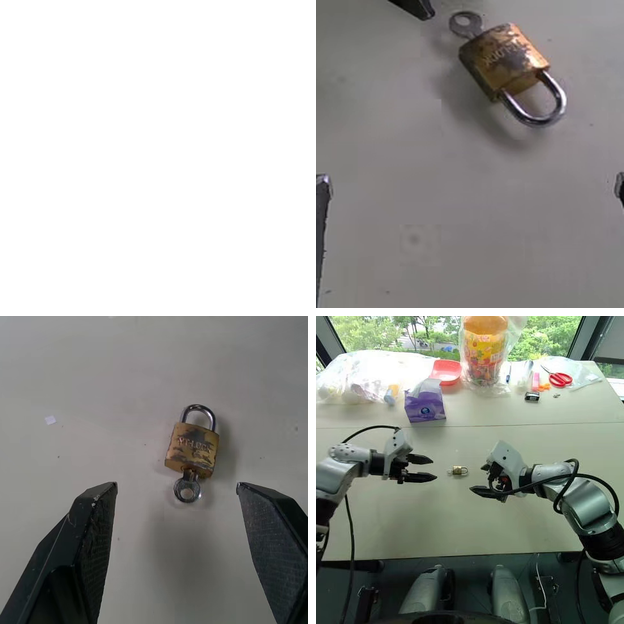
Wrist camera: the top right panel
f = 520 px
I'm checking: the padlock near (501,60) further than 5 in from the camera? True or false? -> true
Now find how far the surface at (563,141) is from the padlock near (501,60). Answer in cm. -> 3.5 cm
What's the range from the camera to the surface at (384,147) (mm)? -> 169 mm
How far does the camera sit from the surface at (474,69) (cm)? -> 18.1 cm
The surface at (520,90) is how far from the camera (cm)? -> 18.3 cm
